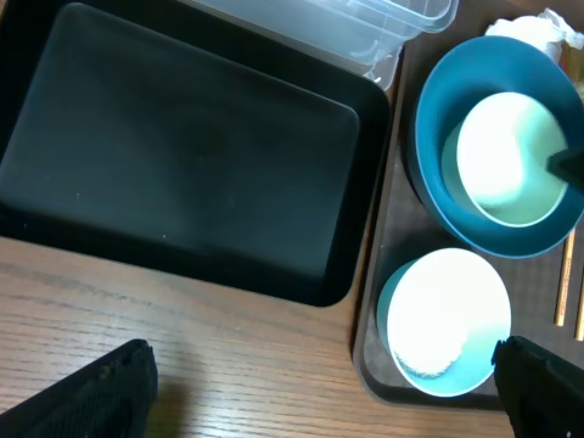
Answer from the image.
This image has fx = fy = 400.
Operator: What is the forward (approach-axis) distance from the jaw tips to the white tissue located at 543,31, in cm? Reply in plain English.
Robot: Counting only the direction the gripper points, the white tissue located at 543,31 is ahead of the jaw tips by 35.8 cm.
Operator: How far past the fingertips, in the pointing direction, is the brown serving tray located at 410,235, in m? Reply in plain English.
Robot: Along where the gripper points, the separation between its tips and the brown serving tray located at 410,235 is 0.252 m.
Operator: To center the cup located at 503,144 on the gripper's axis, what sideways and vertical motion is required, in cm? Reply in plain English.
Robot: The sideways and vertical offset from the gripper's axis to the cup located at 503,144 is 17.8 cm to the right and 3.3 cm down.
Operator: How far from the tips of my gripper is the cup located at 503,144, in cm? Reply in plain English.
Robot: The Euclidean distance from the gripper fingertips to the cup located at 503,144 is 36.2 cm.
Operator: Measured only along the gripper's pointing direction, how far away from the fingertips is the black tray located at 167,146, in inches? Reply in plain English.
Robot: The gripper's remaining advance to be level with the black tray located at 167,146 is 8.9 in.
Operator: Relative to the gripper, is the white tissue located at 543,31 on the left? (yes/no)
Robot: no
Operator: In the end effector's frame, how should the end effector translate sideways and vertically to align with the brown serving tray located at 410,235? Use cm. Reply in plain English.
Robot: The in-plane displacement from the gripper axis to the brown serving tray located at 410,235 amounts to 8.1 cm to the right and 10.3 cm down.
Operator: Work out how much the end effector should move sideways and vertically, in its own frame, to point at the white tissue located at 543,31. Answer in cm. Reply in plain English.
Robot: Aligning the claw with the white tissue located at 543,31 in the gripper frame takes 21.7 cm to the right and 6.9 cm up.
